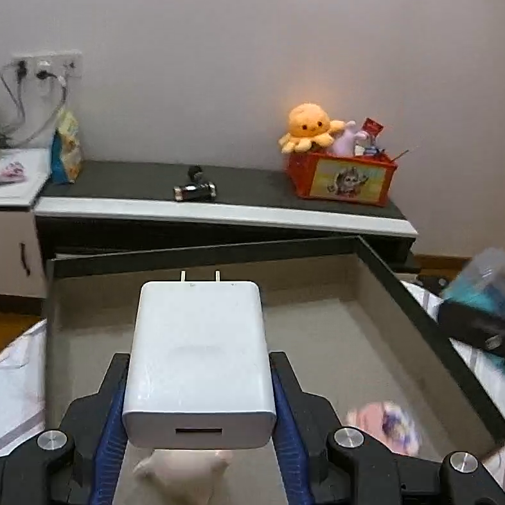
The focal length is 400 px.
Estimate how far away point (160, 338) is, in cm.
10.5
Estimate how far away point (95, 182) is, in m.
1.196
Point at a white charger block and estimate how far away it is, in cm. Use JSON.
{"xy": [199, 380], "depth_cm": 9.5}
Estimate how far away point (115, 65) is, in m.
1.156
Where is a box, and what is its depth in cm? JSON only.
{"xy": [360, 180], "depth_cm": 118.5}
